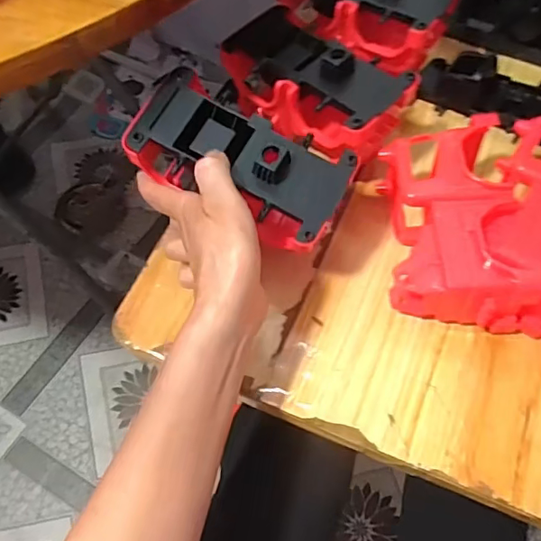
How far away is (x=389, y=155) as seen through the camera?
40.4cm

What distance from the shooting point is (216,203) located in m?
0.326

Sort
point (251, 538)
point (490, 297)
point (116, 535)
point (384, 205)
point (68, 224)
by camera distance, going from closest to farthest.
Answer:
point (116, 535)
point (490, 297)
point (251, 538)
point (384, 205)
point (68, 224)

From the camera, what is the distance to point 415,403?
1.231ft

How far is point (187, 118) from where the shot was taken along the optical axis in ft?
1.221

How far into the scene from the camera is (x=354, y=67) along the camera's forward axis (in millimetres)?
413

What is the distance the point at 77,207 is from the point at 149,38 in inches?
19.12

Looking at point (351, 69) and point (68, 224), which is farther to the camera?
point (68, 224)

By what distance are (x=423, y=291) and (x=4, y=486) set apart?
0.805m

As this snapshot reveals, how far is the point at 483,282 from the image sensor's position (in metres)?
0.343

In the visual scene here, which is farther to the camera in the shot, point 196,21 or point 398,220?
point 196,21

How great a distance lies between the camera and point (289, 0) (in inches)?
19.15

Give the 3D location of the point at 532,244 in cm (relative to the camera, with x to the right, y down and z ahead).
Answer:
(17.4, -1.7, 35.2)

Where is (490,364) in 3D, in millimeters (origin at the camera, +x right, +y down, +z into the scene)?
(160, 69, 386)

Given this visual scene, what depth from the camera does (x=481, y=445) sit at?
0.360 m

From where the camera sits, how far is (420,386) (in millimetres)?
381

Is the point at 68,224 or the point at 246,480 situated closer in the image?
the point at 246,480

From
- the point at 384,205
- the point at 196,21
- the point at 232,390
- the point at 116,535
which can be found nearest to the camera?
the point at 116,535

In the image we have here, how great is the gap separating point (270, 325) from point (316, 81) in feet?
0.634

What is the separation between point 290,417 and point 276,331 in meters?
0.066

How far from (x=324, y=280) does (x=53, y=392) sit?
696mm

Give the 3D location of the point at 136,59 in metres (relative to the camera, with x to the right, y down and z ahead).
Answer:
(-0.334, -0.525, 1.316)

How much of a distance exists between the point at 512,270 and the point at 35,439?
32.92 inches
